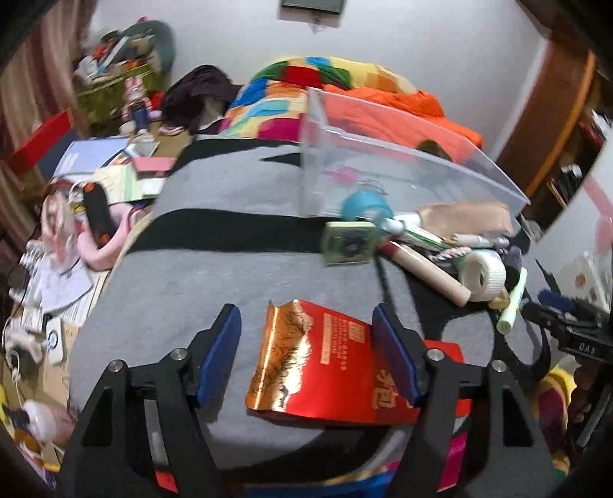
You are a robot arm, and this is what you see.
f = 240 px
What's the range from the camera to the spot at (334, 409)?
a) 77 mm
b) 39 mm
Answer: a
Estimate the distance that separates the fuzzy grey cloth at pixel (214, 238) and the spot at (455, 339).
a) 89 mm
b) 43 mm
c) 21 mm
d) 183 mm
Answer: d
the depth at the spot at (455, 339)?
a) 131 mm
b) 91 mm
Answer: a
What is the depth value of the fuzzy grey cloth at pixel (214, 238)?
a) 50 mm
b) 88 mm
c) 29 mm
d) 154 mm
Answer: d
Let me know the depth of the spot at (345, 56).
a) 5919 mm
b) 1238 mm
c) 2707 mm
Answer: b
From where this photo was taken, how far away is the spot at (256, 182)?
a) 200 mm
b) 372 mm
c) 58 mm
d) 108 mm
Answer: a
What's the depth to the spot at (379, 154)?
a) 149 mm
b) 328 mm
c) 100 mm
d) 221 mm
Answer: a
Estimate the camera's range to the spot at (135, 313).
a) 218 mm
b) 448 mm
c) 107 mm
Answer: c
